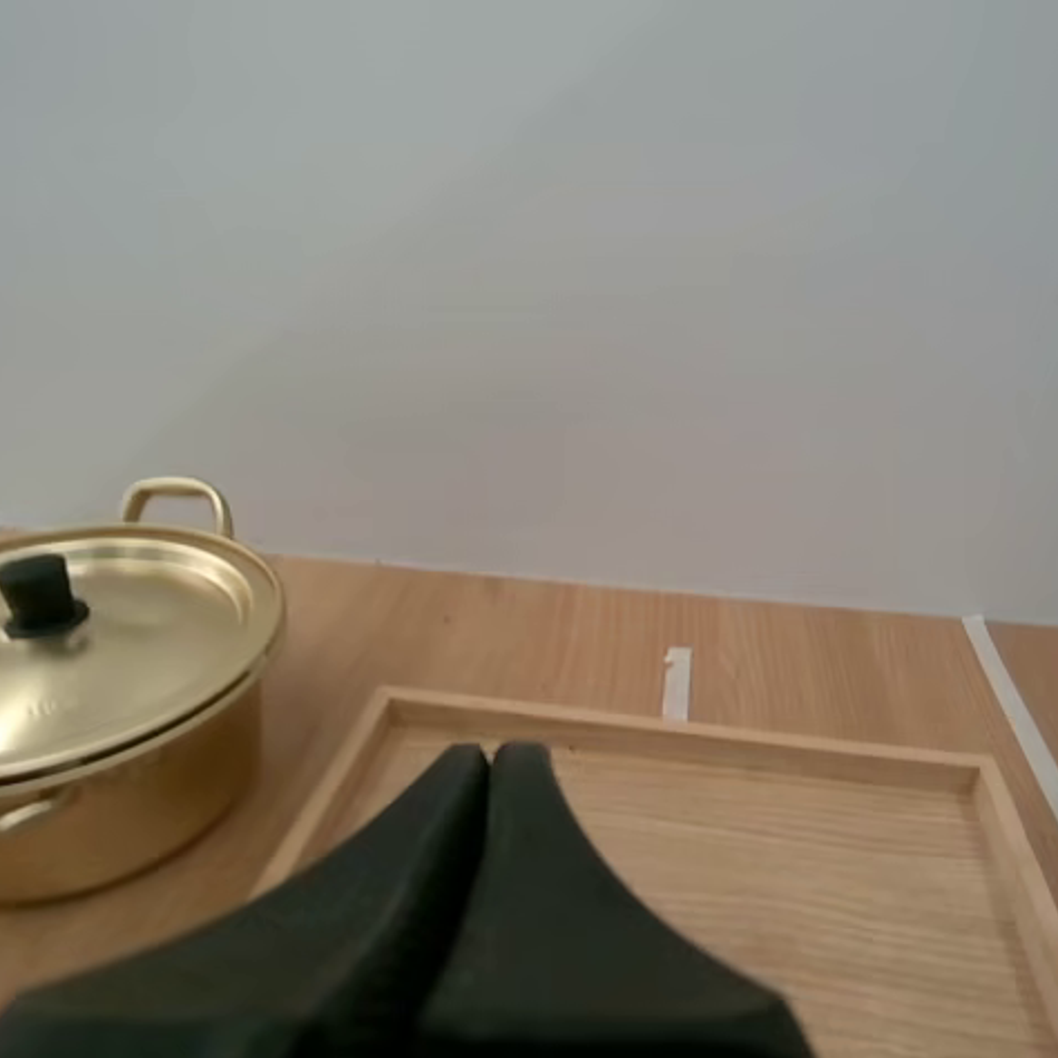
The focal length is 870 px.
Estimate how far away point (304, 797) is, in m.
0.353
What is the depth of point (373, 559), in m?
0.534
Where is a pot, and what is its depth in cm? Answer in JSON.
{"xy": [68, 675], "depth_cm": 30.0}
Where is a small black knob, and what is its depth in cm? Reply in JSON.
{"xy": [34, 581], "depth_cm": 30.6}
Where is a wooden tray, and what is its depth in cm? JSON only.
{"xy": [862, 876], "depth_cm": 31.5}
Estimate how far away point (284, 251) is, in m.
0.448
